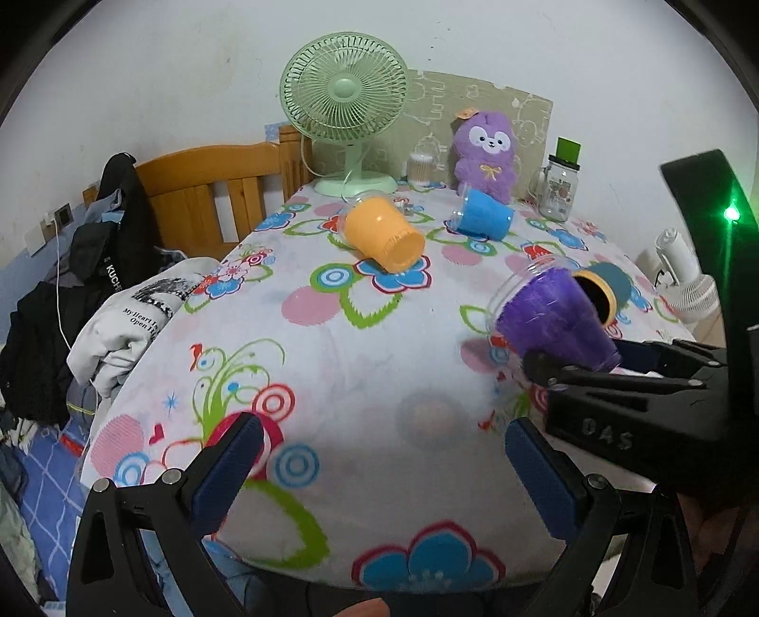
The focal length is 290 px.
[request] Which is the closer of the two, the purple plush toy or the green fan?
[reply] the green fan
[request] What depth would a depth sensor at the camera report for the blue cup at (480, 215)?
[reply] approx. 36.5 cm
